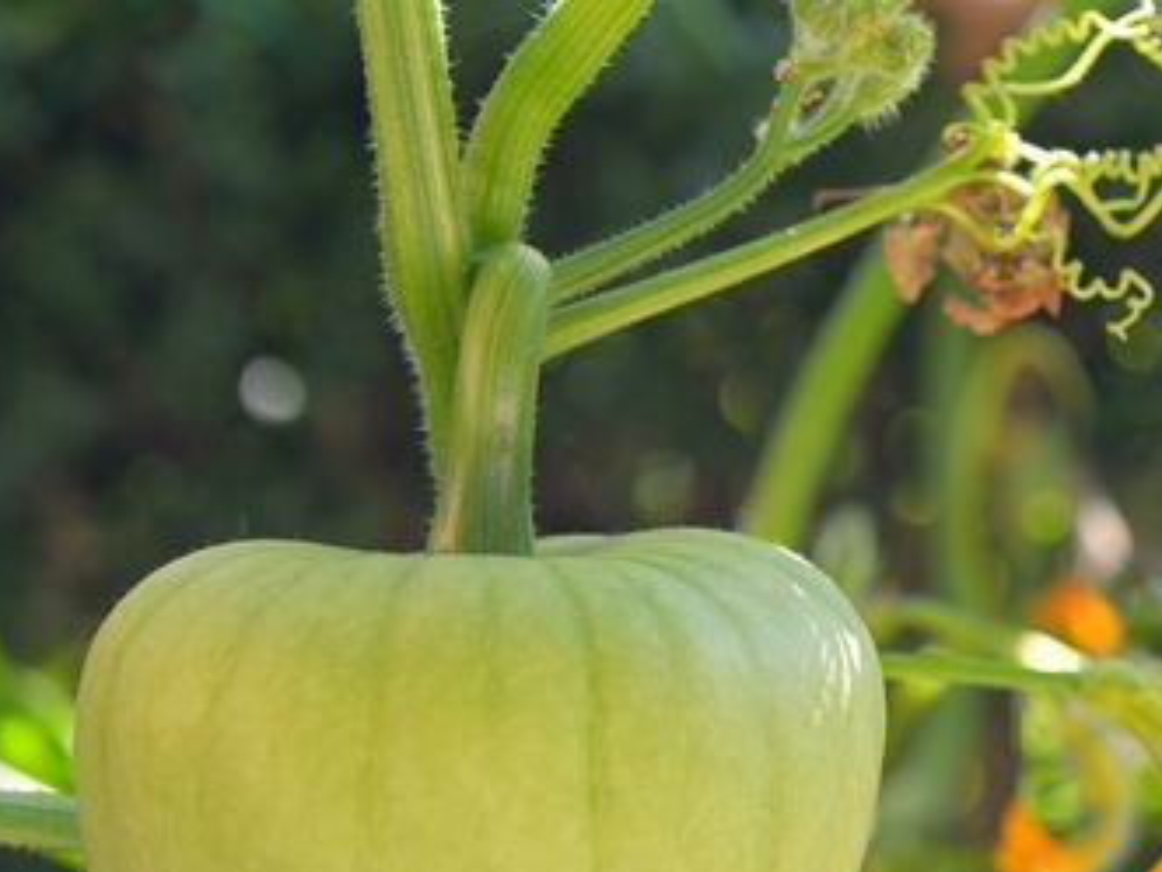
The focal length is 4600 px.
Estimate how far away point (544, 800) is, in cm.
79.3
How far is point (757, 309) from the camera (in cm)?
166.6
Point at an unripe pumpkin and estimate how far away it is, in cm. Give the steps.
Position in the image: (477, 796)
Edges: (85, 817), (876, 782)
Apparent span = √((876 - 85)² + (817 - 782)²) = 792 px
Actual span ≈ 13.8 cm
Depth = focal length × actual span / apparent span = 4600 × 13.8 / 792 = 80.2 cm
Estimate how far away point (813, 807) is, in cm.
81.8
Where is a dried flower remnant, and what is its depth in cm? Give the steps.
Position in the image: (981, 257)
Edges: (883, 243), (1058, 264)
Apparent span = √((1058 - 883)² + (264 - 243)²) = 176 px
Actual span ≈ 3.6 cm
Depth = focal length × actual span / apparent span = 4600 × 3.6 / 176 = 94.1 cm
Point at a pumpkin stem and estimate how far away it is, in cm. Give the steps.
Position in the image: (495, 407)
Edges: (477, 551), (516, 243)
Apparent span = √((516 - 477)² + (551 - 243)²) = 310 px
Actual span ≈ 5.7 cm
Depth = focal length × actual span / apparent span = 4600 × 5.7 / 310 = 84.6 cm
